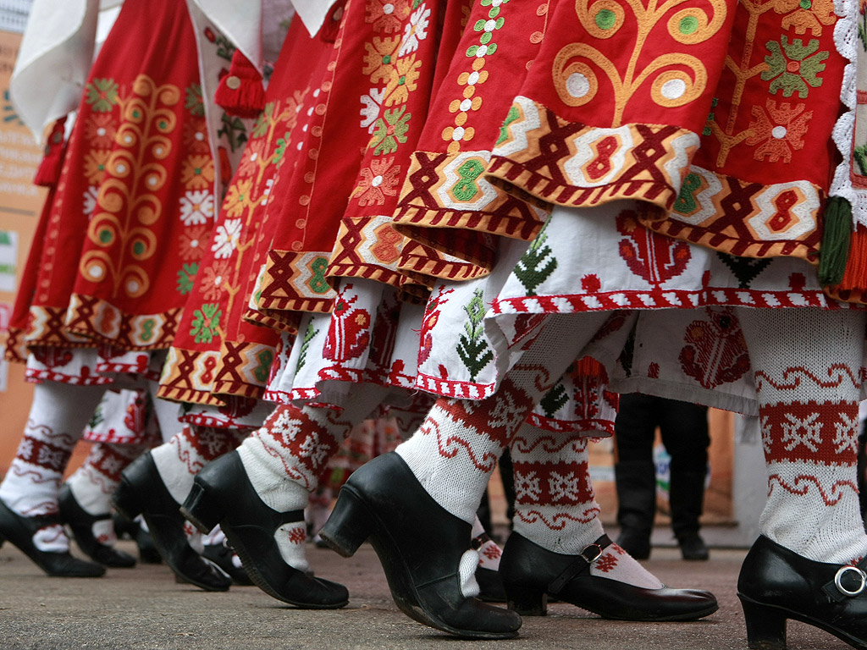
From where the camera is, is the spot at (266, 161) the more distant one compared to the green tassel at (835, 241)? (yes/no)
Yes.
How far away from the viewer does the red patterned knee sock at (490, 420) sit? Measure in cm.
~158.1 cm.
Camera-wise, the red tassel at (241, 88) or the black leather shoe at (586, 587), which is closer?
The black leather shoe.
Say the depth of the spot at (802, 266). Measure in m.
~1.515 m.
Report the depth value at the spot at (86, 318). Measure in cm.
~253.0 cm.
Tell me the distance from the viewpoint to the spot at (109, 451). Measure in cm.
~311.8 cm.
